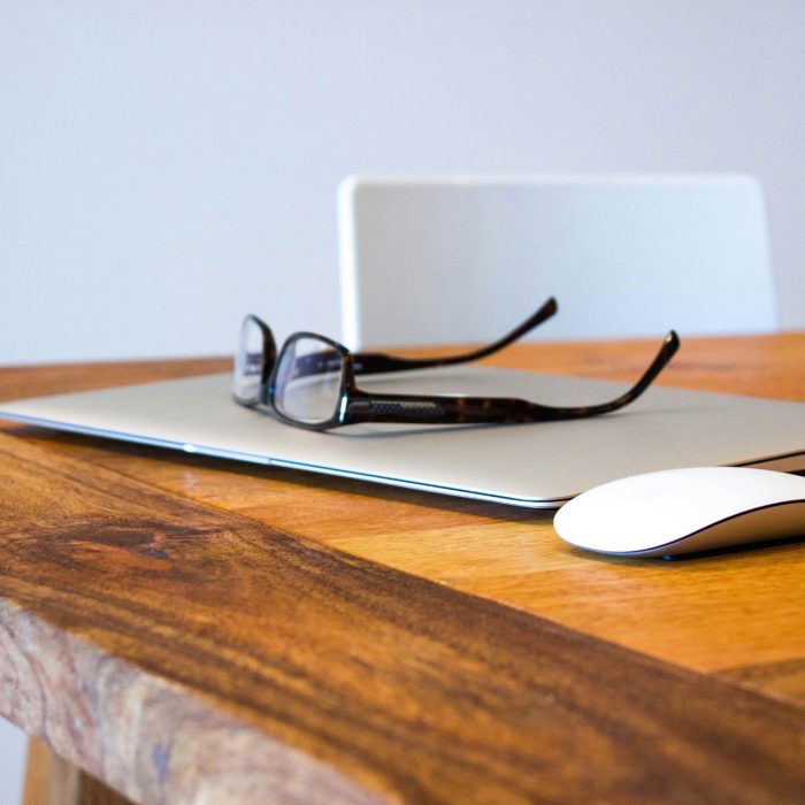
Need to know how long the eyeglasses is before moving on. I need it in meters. 0.171
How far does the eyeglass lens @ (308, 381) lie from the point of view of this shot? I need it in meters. 0.807
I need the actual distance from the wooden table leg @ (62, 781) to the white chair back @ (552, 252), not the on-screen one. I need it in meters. 0.944
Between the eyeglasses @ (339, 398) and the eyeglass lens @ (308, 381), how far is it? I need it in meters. 0.041
